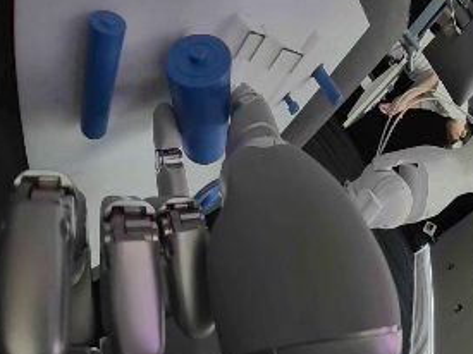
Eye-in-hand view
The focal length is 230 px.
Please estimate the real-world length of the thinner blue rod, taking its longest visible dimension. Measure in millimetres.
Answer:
~49mm
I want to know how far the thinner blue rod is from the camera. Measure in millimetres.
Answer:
~78mm
